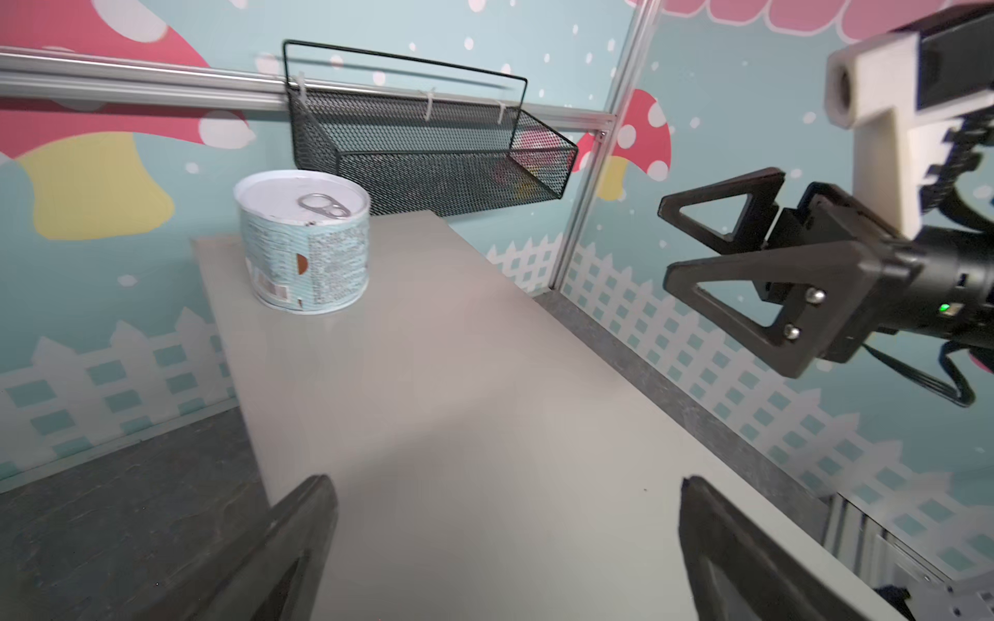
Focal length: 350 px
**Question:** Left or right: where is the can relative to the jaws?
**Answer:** My answer: left.

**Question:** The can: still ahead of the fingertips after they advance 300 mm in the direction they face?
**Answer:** No.

